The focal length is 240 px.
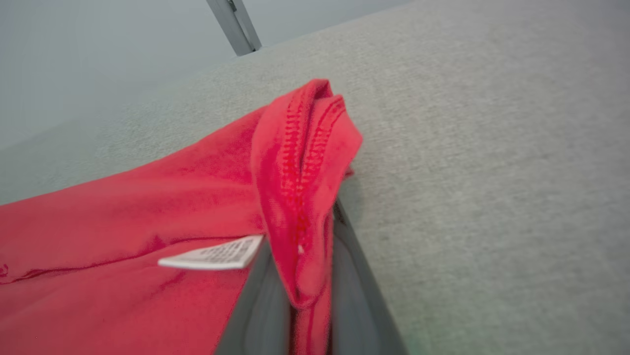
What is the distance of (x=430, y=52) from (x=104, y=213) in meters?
0.241

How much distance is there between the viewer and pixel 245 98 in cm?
19.7

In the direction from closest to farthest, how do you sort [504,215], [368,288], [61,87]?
[368,288]
[504,215]
[61,87]

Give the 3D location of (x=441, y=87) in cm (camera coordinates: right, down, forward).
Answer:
(7.9, -5.4, 14.6)

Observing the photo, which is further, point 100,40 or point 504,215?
point 100,40

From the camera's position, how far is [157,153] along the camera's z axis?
182 millimetres

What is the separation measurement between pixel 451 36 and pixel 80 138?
1.213 feet

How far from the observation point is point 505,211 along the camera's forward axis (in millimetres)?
97

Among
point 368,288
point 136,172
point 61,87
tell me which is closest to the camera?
point 368,288

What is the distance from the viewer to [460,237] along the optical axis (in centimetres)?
9.6

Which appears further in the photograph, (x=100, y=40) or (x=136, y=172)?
(x=100, y=40)

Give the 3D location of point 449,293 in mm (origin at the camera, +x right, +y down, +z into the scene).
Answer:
(50, 44, 86)

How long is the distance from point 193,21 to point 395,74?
1.639 feet

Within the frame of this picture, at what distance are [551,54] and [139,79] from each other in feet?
2.397

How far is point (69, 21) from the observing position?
45.5cm

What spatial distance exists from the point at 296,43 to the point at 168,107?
5.61 inches

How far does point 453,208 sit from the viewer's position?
4.05 inches

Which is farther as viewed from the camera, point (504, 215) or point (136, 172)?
point (136, 172)

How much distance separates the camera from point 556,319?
0.243 ft

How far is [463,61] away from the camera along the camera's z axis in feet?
0.512

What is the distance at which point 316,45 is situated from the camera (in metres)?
0.227

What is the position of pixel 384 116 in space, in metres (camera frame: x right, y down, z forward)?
(0.043, -0.035, 0.144)

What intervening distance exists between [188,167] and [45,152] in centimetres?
25.7
